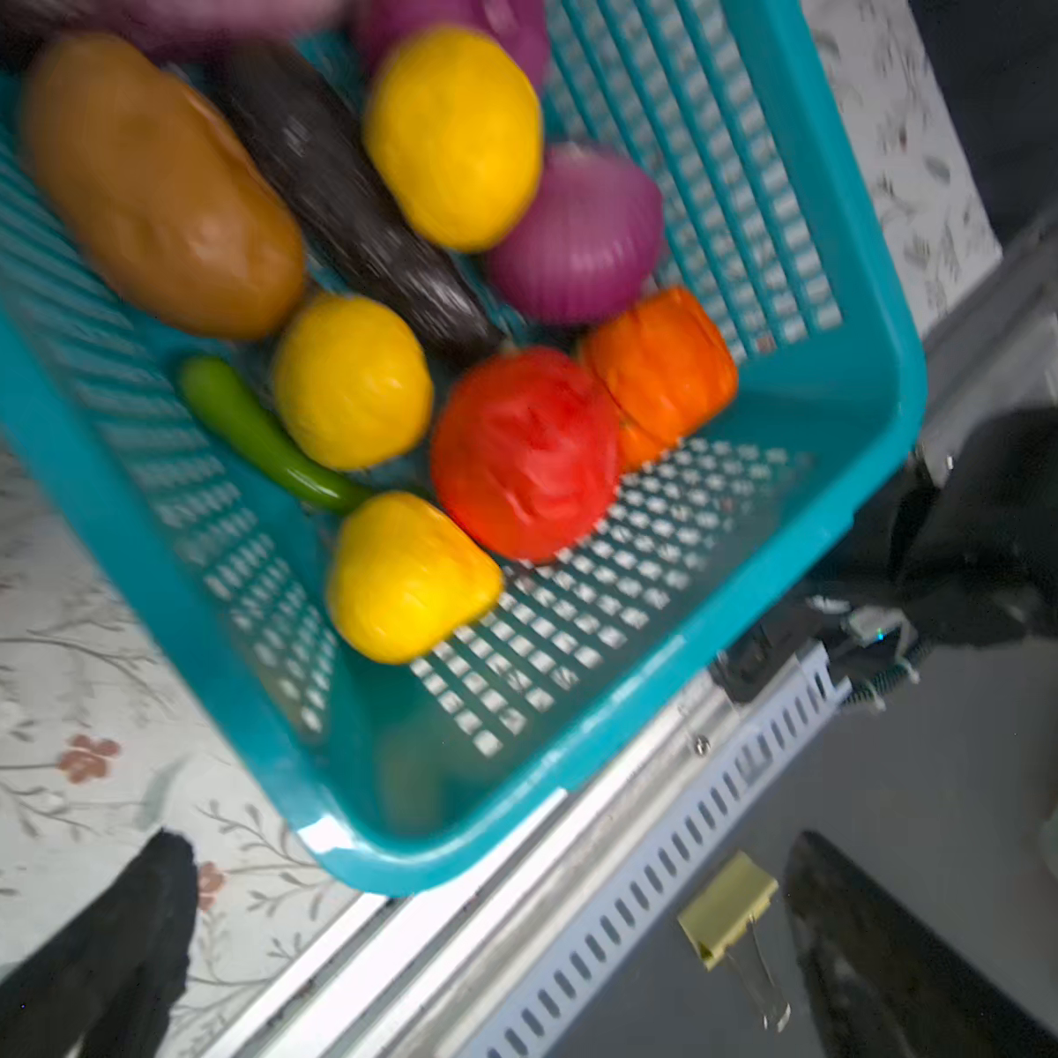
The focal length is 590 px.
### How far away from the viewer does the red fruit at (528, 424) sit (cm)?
From the lens, the red fruit at (528, 424) is about 19.8 cm away.

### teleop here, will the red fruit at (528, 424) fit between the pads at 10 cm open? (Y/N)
Y

